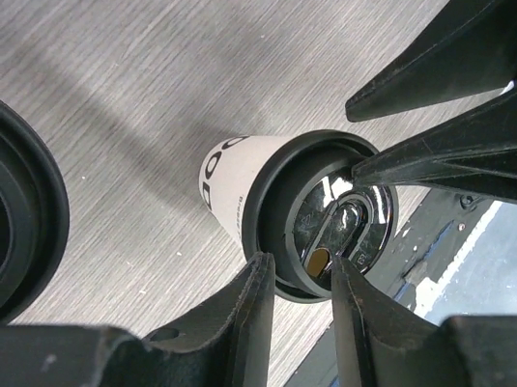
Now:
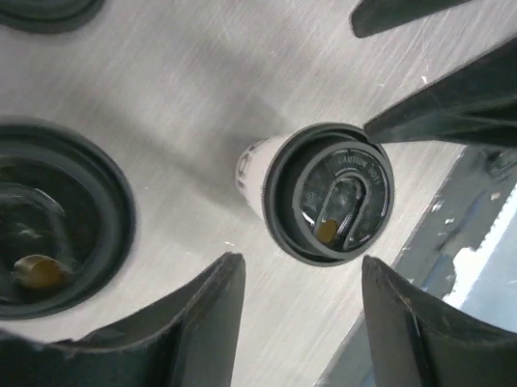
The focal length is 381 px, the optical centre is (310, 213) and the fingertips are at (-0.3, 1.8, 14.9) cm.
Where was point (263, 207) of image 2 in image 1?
[239, 222]
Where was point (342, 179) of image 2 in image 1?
[344, 202]
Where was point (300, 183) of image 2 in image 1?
[296, 204]
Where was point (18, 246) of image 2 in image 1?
out of view
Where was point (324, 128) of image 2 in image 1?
[324, 138]
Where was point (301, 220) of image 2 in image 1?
[291, 248]
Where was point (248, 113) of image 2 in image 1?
[225, 102]
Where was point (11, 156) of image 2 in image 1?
out of view
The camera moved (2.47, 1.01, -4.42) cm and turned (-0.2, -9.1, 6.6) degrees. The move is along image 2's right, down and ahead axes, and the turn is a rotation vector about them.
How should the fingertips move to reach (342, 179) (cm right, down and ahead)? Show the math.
Same point in image 1: (344, 202)
Lens distortion: small
Without the rotation = (344, 202) rotated by (0.2, 9.1, -6.6) degrees = (405, 193)
Parallax in x = 405 − 342 = 63 px
Pixels from centre = 405 − 310 = 95 px
Depth = (focal length × move right − pixels from centre × move ahead) ÷ parallax = (381 × 2.47 − 95 × (-4.42)) ÷ 63 = (941.07 − (-419.9)) ÷ 63 = 1360.97 ÷ 63 = 21.6 cm
Right of the camera = (x − centre x) × depth ÷ focal length = (342 − 310) × 21.6 ÷ 381 = 1.8 cm
Down from the camera = (y − centre y) × depth ÷ focal length = (179 − 213) × 21.6 ÷ 381 = -1.9 cm
Offset = (right, down, depth) − fingertips = (1.8, -1.9, 21.6) − (-0.3, 1.8, 14.9) = (2.1, -3.7, 6.7) cm
Between the fingers? no
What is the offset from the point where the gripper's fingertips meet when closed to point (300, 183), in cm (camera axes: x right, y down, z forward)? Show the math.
Same point in image 1: (296, 204)
Lens distortion: small
Without the rotation = (296, 204) rotated by (0.2, 9.1, -6.6) degrees = (356, 201)
Parallax in x = 356 − 300 = 56 px
Pixels from centre = 356 − 310 = 46 px
Depth = (focal length × move right − pixels from centre × move ahead) ÷ parallax = (381 × 2.47 − 46 × (-4.42)) ÷ 56 = (941.07 − (-203.32)) ÷ 56 = 1144.39 ÷ 56 = 20.4 cm
Right of the camera = (x − centre x) × depth ÷ focal length = (300 − 310) × 20.4 ÷ 381 = -0.5 cm
Down from the camera = (y − centre y) × depth ÷ focal length = (183 − 213) × 20.4 ÷ 381 = -1.6 cm
Offset = (right, down, depth) − fingertips = (-0.5, -1.6, 20.4) − (-0.3, 1.8, 14.9) = (-0.2, -3.4, 5.5) cm
Between the fingers? no
